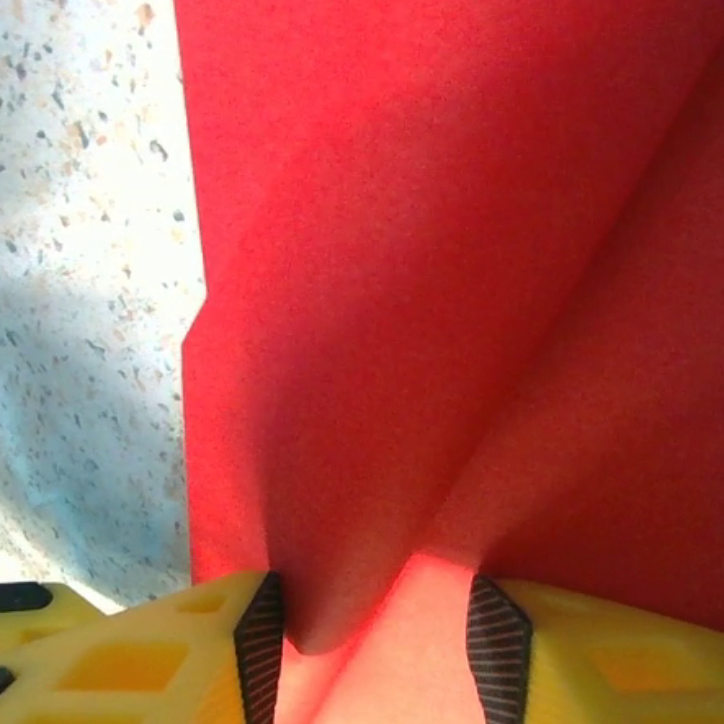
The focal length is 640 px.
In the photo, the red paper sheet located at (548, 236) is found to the right of the gripper.
